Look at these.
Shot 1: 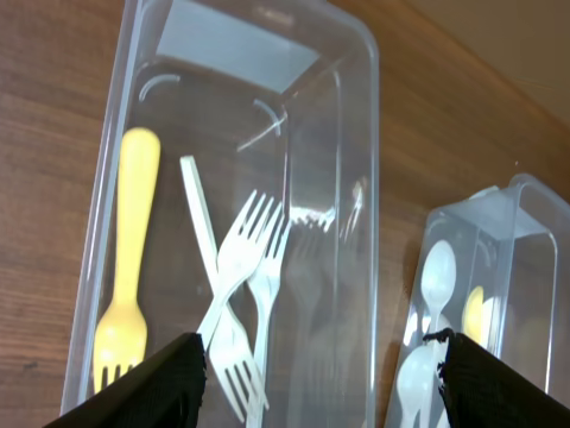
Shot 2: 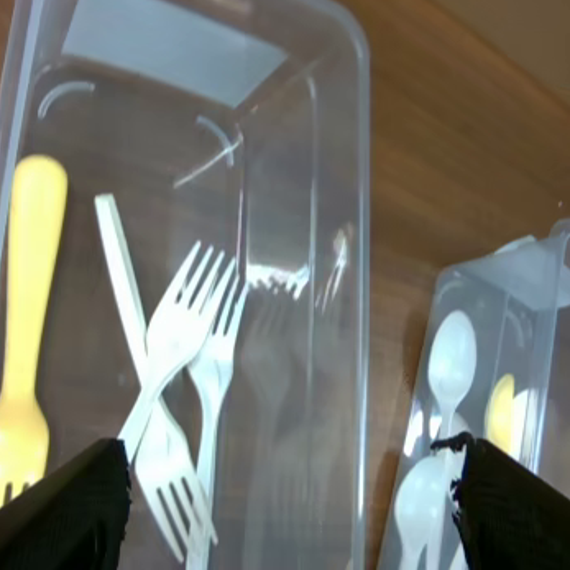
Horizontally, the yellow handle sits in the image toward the left.
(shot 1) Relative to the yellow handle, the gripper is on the right.
